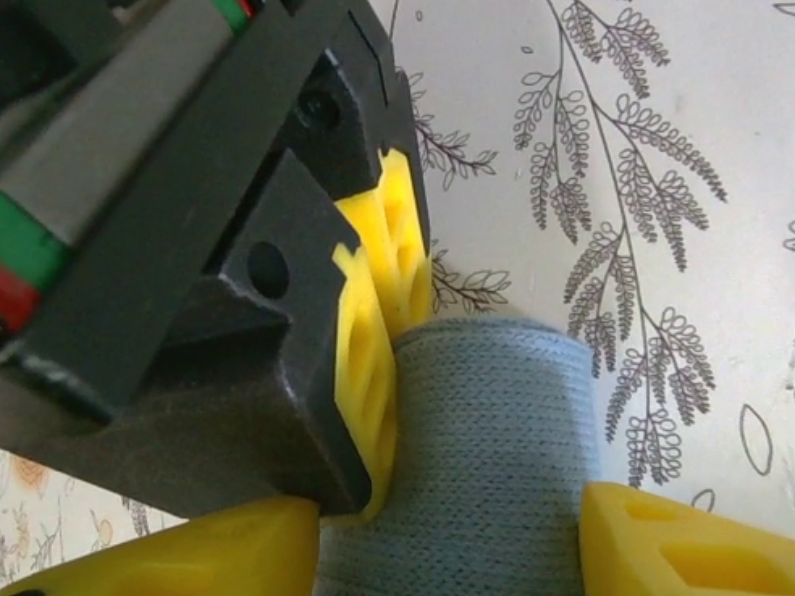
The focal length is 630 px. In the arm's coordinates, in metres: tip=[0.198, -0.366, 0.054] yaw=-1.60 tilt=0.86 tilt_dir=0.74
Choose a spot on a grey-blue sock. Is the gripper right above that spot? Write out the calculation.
Grey-blue sock: at (461, 580)
Spot straight below the gripper: (452, 513)
Gap right in the picture ≈ 0.002 m
Gap up in the picture ≈ -0.010 m
Picture right, in the arm's axes = (cos(yaw), sin(yaw)) = (cos(-1.60), sin(-1.60)) = (-0.029, -1.000)
Picture up, in the arm's axes = (-sin(yaw), cos(yaw)) = (1.000, -0.029)
Move = gap right × picture right + gap up × picture up = 0.002 × (-0.029, -1.000) + (-0.010) × (1.000, -0.029) = (-0.010, -0.002) m
Target = tip + move = (0.198, -0.366) + (-0.010, -0.002) = (0.188, -0.368) m
Length of the move = √((-0.010)² + (-0.002)²) = 0.010 m
Lined up (within 0.02 m)? 0.010 < 0.02, so yes
